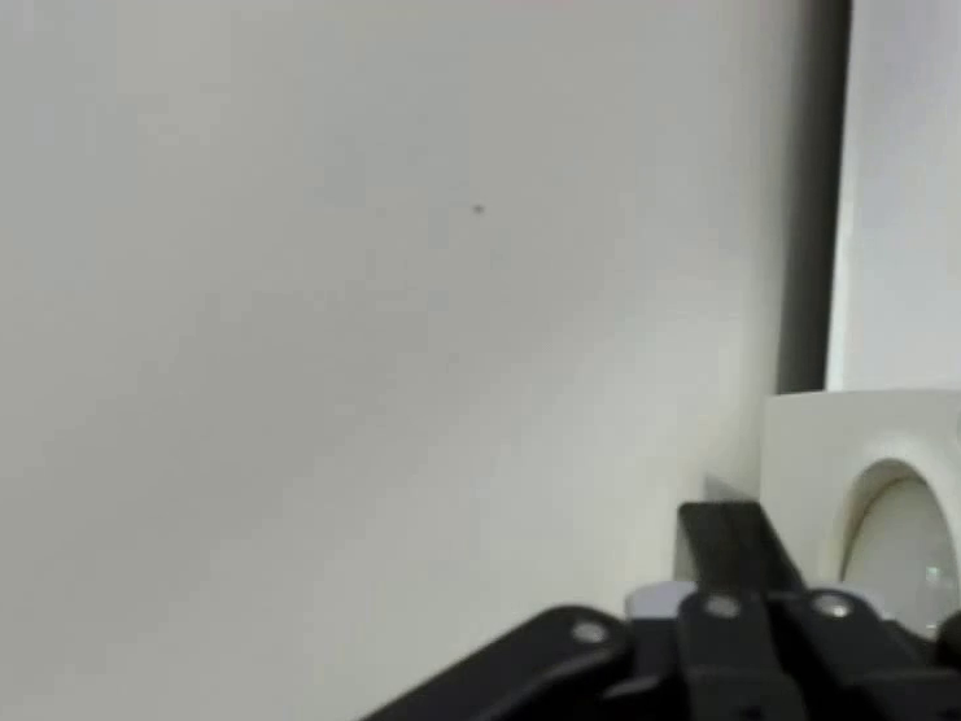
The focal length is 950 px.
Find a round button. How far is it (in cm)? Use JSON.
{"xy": [901, 550], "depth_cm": 17.3}
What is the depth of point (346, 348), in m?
0.127
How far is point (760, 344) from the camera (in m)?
0.228
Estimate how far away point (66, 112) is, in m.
0.099
